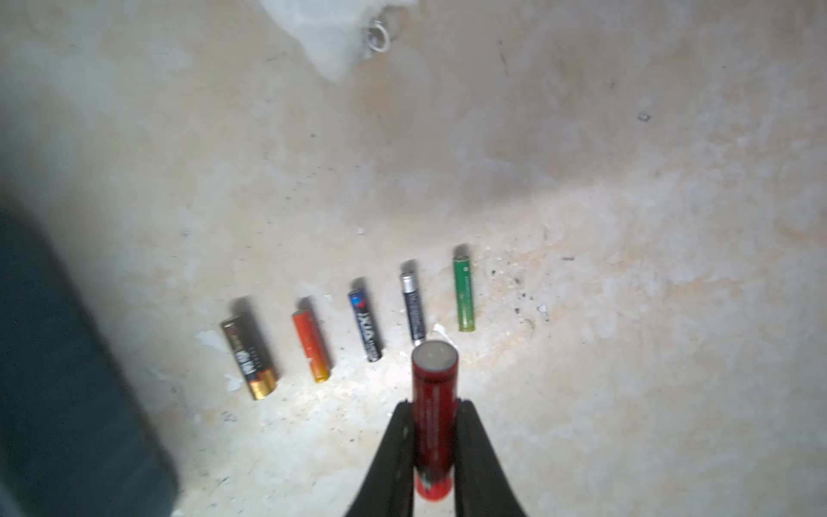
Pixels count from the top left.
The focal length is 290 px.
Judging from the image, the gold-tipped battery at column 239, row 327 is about 49 mm long.
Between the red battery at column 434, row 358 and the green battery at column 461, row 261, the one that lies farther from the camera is the green battery.
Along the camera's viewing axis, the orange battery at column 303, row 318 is 170 mm out.
